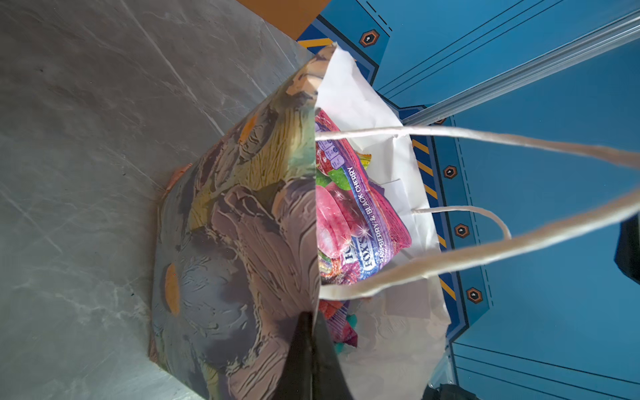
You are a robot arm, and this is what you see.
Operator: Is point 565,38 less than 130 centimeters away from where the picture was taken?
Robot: Yes
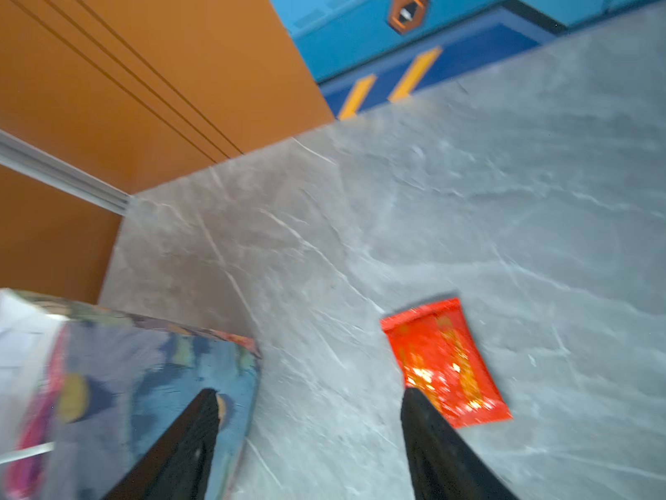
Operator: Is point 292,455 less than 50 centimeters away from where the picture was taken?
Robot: Yes
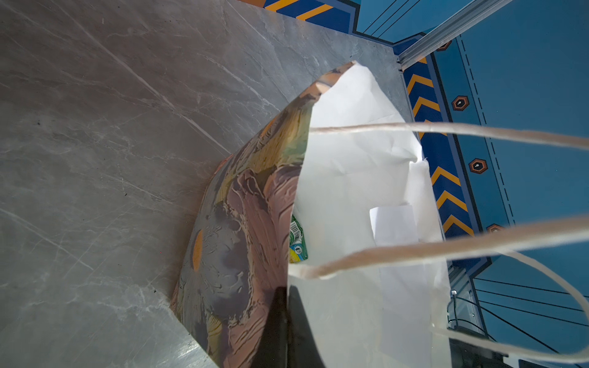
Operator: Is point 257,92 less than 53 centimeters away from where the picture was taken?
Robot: Yes
